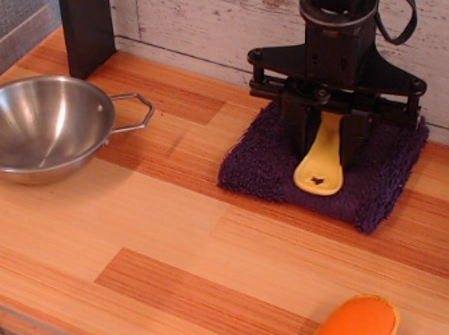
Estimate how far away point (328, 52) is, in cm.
43.1
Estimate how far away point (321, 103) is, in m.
0.469
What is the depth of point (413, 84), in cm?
44.2
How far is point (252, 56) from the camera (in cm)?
46.4
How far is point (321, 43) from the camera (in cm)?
42.8
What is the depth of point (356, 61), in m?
0.432
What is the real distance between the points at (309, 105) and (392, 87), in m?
0.054
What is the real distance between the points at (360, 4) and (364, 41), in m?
0.034
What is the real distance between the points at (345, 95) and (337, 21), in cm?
6.6
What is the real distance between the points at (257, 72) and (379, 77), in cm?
7.1
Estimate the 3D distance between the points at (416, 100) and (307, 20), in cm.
7.9
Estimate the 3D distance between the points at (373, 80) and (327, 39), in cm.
3.9
